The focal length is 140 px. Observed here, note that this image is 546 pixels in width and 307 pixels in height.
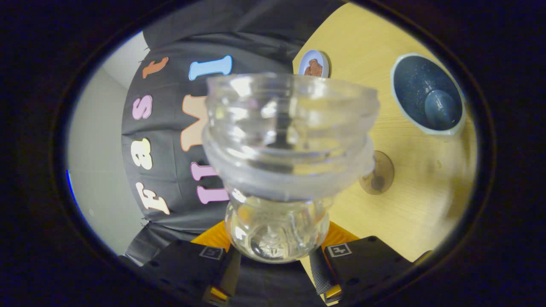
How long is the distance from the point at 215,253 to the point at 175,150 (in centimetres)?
80.5

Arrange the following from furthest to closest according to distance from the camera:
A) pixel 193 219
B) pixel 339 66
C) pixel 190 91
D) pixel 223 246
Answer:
pixel 193 219 → pixel 190 91 → pixel 339 66 → pixel 223 246

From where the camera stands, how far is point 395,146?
0.165 metres

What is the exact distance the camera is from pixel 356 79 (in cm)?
22.0

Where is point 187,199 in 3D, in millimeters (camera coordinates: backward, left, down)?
(-720, 557, 292)

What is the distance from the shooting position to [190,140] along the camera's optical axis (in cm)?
66.4

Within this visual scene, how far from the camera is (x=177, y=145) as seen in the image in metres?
0.648

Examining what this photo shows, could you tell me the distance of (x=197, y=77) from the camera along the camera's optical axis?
1.982 feet

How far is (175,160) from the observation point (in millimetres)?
659

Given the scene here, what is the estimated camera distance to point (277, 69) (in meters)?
0.639

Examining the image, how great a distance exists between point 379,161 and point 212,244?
0.905ft

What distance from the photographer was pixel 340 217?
300 mm

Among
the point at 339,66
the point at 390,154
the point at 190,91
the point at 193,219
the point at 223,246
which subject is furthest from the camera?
the point at 193,219

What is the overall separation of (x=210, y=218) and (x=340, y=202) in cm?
82.4

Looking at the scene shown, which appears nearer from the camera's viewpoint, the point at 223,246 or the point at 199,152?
the point at 223,246

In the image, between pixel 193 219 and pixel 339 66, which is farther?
pixel 193 219

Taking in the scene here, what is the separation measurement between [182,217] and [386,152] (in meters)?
1.119

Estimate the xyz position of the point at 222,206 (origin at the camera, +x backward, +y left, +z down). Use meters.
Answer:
(-0.767, 0.333, 0.332)

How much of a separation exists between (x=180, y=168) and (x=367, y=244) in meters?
0.870

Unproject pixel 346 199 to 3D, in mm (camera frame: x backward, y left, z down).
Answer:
(-286, -165, 110)

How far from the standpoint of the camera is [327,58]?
0.940 feet

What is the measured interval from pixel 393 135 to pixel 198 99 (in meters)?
0.855

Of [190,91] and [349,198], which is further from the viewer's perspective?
[190,91]
